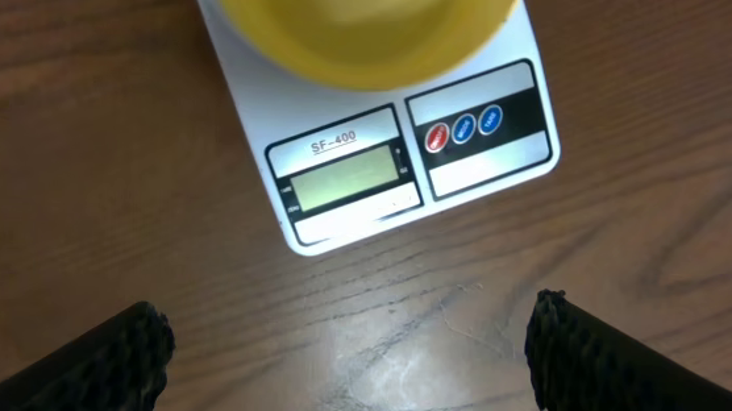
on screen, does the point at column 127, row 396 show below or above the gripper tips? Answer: In the picture, the point at column 127, row 396 is below the gripper tips.
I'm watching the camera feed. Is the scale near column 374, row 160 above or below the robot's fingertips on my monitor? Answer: The scale near column 374, row 160 appears above the robot's fingertips in the photo.
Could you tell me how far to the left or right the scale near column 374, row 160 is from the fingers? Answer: From here, 1.3 cm to the right.
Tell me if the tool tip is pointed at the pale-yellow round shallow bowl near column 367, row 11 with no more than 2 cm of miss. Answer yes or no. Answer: No
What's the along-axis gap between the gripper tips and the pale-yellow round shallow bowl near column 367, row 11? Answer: The pale-yellow round shallow bowl near column 367, row 11: 13.3 cm.
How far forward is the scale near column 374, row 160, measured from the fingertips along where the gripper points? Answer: 12.7 cm in the pointing direction.
